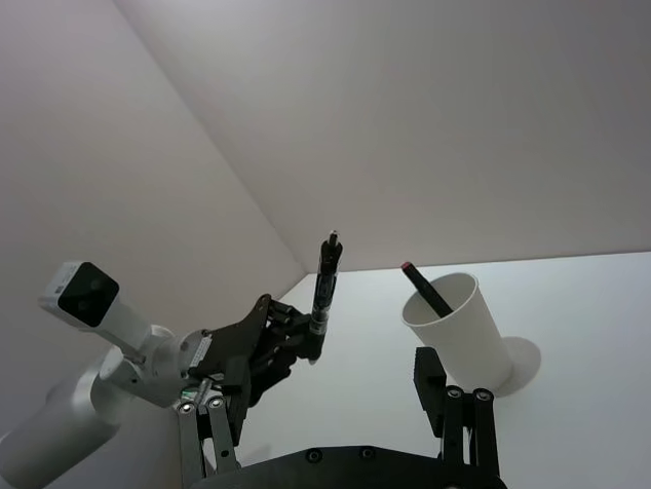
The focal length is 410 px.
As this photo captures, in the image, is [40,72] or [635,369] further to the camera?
[40,72]

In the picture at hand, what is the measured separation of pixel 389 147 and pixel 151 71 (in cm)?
55.9

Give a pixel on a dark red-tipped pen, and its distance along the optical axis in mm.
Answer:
(425, 288), 449 mm

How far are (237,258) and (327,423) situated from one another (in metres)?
0.486

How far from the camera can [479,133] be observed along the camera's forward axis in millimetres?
522

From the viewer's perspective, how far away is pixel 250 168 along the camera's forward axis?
920 millimetres

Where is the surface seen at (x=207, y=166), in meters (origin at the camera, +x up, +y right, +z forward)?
(0.178, -0.270, 0.925)

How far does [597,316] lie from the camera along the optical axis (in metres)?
0.467

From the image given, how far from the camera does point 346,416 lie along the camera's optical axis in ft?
1.875

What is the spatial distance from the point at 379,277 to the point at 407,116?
1.111 feet

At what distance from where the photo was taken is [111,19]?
31.54 inches

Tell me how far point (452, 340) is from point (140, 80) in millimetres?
794

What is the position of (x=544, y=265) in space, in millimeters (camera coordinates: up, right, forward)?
(-30, 316, 577)

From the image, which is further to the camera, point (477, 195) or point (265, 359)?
point (477, 195)

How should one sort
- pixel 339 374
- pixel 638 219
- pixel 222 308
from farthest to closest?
pixel 222 308 → pixel 339 374 → pixel 638 219

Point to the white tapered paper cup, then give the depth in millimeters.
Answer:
(458,325), 413 millimeters

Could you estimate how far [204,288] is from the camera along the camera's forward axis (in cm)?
90.0

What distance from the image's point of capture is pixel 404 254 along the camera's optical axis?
0.786m

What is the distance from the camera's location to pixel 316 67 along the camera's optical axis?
614mm
